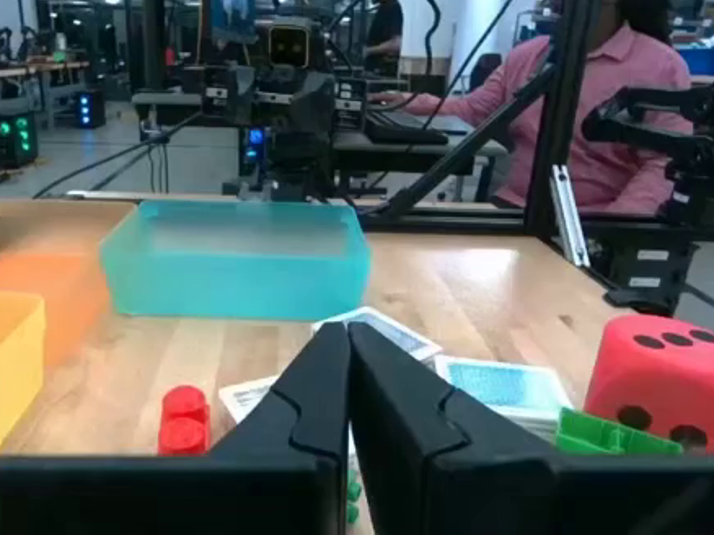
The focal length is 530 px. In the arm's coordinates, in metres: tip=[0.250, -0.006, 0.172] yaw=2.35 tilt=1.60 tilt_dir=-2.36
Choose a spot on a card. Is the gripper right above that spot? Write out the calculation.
Card: pixel (519, 389)
Where the gripper would land: below the image
Gap right in the image ~ 0.154 m
Gap up in the image ~ 0.226 m
Image right, in the arm's axes = (cos(yaw), sin(yaw)) = (cos(2.35), sin(2.35)) = (-0.703, 0.711)
Image up, in the arm's axes = (-sin(yaw), cos(yaw)) = (-0.711, -0.703)
Move = gap right * image right + gap up * image up = 0.154 * (-0.703, 0.711) + 0.226 * (-0.711, -0.703) = (-0.269, -0.049) m
Target = tip + move = (0.250, -0.006) + (-0.269, -0.049) = (-0.019, -0.055) m
Length of the move = sqrt((-0.269)**2 + (-0.049)**2) = 0.273 m
Lined up (within 0.02 m)? 0.273 >= 0.02, so no
